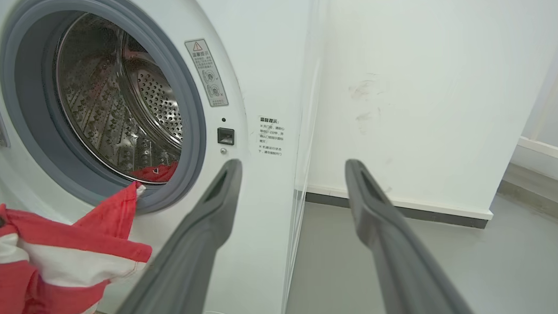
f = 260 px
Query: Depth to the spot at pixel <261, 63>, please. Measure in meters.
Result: 0.289 meters
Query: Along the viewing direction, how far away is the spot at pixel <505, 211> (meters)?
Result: 1.078 meters
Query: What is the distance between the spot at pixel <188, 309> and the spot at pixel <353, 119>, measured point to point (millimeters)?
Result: 904 millimeters
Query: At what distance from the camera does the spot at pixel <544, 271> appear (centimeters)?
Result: 78.5 centimeters
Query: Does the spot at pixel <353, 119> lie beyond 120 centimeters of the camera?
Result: Nope
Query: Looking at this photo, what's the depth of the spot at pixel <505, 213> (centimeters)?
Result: 106.4 centimeters
